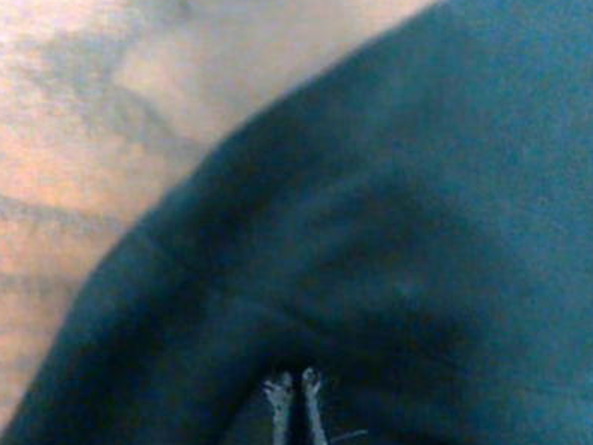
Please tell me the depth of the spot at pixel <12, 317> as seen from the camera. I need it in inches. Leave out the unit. 4.0
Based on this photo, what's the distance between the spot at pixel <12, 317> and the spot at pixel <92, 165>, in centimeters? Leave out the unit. 3.6
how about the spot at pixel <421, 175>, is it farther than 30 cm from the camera no
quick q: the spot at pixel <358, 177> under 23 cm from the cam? yes
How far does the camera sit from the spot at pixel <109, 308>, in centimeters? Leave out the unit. 10.1
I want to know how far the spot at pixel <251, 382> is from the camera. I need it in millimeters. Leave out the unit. 102
